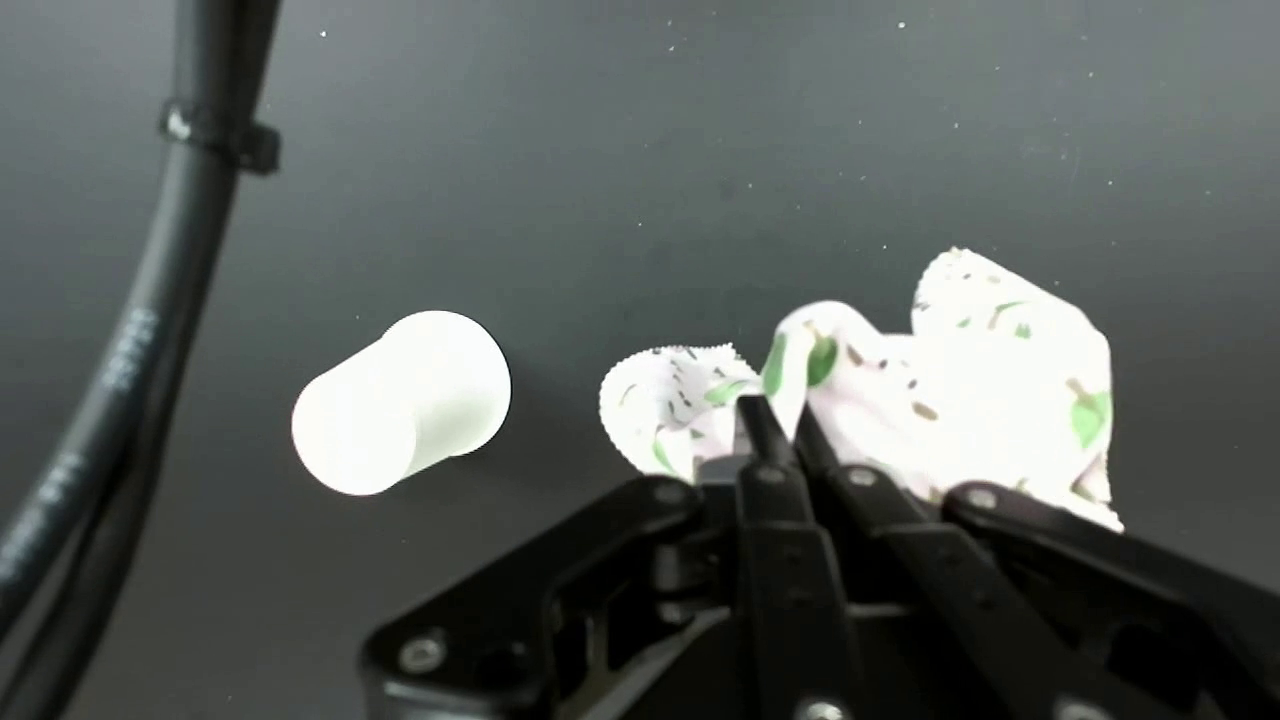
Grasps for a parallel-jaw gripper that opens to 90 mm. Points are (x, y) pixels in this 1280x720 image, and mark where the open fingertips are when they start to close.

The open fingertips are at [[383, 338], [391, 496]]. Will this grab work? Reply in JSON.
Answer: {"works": true}

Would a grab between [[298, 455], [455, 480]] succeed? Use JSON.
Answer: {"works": true}

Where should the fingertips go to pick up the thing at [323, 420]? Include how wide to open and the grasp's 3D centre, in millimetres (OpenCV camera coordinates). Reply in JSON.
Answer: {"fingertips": [[336, 343], [430, 485]], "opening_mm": 84, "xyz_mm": [-129, 26, 365]}

